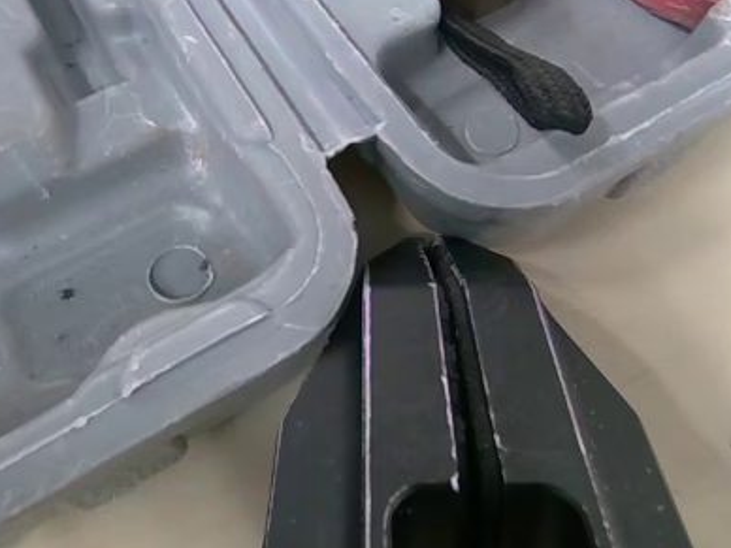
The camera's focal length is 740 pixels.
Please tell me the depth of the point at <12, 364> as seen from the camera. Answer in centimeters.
It's about 8.4 centimeters away.
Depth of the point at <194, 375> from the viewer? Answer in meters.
Estimated at 0.071 meters.
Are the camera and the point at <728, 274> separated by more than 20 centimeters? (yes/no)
no
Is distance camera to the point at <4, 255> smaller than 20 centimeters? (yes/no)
yes
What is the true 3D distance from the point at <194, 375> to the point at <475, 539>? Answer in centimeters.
2.9 centimeters
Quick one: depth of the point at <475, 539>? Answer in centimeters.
Estimated at 6.2 centimeters.
